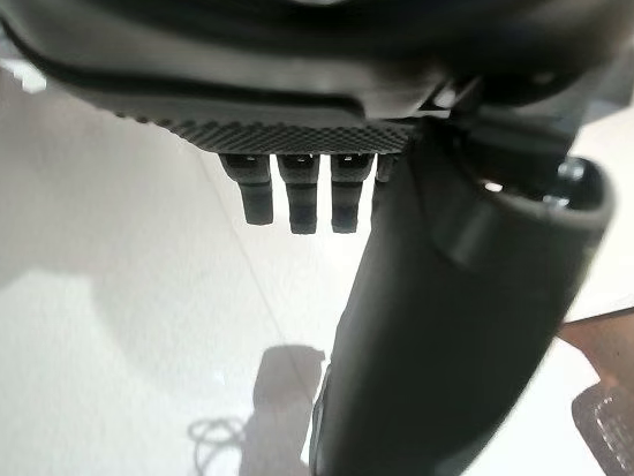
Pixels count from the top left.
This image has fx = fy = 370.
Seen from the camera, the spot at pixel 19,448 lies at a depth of 53.7 cm.
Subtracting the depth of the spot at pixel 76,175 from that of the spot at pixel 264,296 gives -14.9 cm.
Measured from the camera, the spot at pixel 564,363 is 59.2 cm away.
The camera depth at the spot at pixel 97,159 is 83.9 cm.
